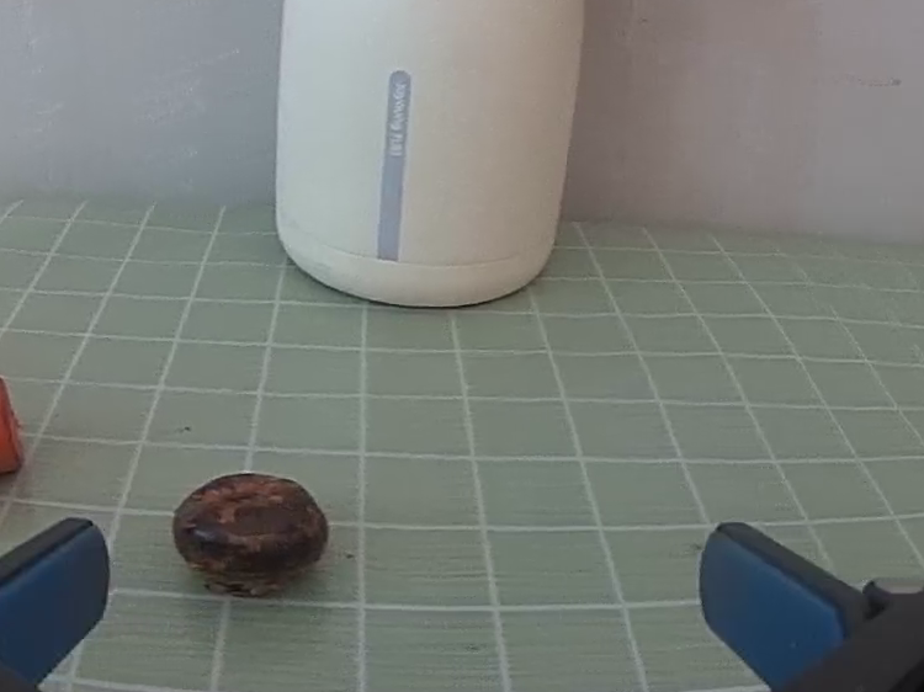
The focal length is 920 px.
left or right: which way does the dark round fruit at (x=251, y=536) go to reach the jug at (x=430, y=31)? right
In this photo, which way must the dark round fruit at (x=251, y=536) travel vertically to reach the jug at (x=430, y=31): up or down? up
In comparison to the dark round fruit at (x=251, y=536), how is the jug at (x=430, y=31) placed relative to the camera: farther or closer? farther
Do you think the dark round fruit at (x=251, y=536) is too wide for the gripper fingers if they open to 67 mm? no
